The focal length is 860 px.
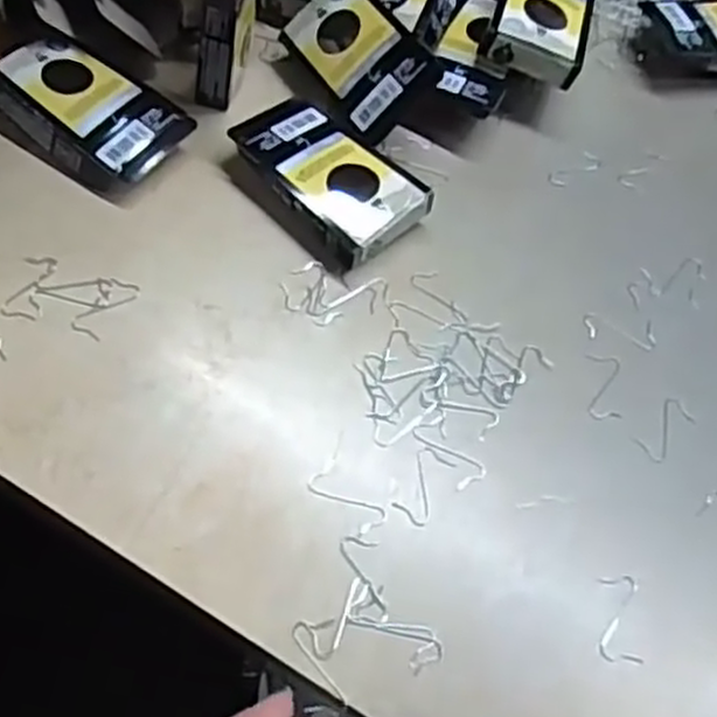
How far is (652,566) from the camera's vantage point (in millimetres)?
381

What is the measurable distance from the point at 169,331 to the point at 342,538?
0.12 m

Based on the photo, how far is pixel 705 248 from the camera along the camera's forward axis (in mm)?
476

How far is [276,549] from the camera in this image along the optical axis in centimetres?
35.6

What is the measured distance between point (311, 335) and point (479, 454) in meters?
0.09

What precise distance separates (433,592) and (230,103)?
28.0cm

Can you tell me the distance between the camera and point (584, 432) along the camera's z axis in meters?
0.41

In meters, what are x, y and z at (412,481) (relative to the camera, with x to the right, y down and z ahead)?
(0.023, 0.053, 0.380)

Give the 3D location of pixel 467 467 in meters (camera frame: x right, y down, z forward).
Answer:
(0.048, 0.048, 0.387)

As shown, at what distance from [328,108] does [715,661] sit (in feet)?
1.04

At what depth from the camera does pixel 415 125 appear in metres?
0.48

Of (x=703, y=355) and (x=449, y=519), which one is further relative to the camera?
(x=703, y=355)

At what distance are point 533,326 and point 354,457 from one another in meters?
0.12

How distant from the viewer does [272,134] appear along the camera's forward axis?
441mm

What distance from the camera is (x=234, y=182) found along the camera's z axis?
443 mm

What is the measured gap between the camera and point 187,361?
39.0cm

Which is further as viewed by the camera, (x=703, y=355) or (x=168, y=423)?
(x=703, y=355)

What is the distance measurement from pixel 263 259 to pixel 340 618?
0.574 feet

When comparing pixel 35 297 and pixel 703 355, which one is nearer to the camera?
pixel 35 297

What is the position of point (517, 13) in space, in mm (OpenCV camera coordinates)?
(87, -190, 473)

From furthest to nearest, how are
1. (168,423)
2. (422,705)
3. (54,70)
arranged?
(54,70) > (168,423) > (422,705)

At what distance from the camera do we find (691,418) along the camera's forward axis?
422mm

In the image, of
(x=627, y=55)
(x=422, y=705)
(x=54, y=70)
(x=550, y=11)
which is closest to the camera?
(x=422, y=705)
